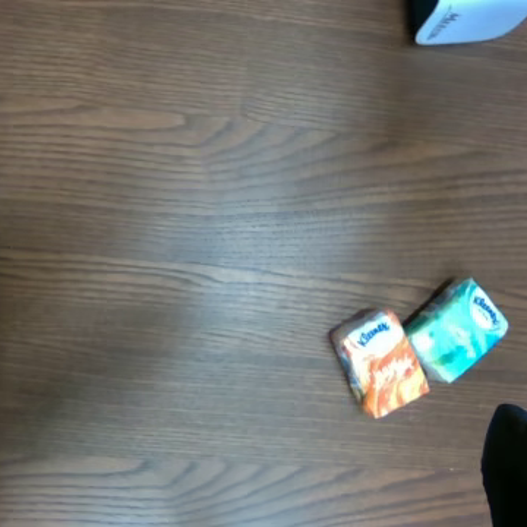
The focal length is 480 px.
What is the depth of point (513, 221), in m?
0.420
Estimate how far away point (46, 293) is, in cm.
38.4
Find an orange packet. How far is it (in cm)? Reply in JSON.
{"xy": [378, 357], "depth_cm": 37.5}
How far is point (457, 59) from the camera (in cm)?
41.7
